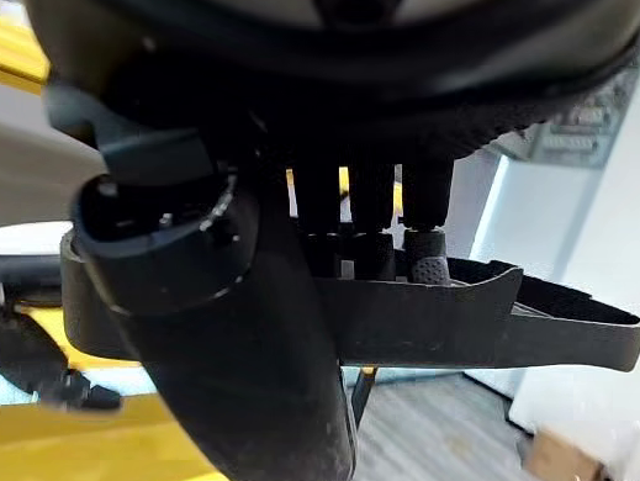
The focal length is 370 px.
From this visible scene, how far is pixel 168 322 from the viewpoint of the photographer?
0.238 ft

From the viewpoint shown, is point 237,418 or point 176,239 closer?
point 176,239

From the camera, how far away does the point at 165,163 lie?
0.066 meters

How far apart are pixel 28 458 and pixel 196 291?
96.8 centimetres

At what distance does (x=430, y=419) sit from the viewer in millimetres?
1628

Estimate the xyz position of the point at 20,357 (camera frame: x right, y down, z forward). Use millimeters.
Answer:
(-252, 99, 318)

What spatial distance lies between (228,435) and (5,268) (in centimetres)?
30.1

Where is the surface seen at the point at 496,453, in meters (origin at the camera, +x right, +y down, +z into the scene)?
(0.743, 0.894, 1.477)

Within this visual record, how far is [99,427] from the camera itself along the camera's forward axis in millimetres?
861

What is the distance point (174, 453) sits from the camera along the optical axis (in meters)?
0.842

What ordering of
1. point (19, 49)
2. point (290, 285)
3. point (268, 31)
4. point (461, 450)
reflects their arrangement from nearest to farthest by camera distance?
point (268, 31) < point (290, 285) < point (19, 49) < point (461, 450)

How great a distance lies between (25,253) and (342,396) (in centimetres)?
31.3

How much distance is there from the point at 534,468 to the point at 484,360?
172.1cm

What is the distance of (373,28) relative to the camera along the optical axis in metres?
0.052

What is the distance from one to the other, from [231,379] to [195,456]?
937mm

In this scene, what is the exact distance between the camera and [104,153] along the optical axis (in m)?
0.066

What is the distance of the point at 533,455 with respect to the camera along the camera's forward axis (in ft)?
4.605

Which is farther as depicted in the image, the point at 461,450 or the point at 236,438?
the point at 461,450

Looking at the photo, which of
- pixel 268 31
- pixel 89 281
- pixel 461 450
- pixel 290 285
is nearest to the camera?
pixel 268 31

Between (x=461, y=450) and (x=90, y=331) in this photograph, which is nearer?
(x=90, y=331)

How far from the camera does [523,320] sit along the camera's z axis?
0.120 meters

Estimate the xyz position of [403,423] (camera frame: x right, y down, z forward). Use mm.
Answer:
(368, 796, 1550)

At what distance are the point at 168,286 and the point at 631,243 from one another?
2100 millimetres
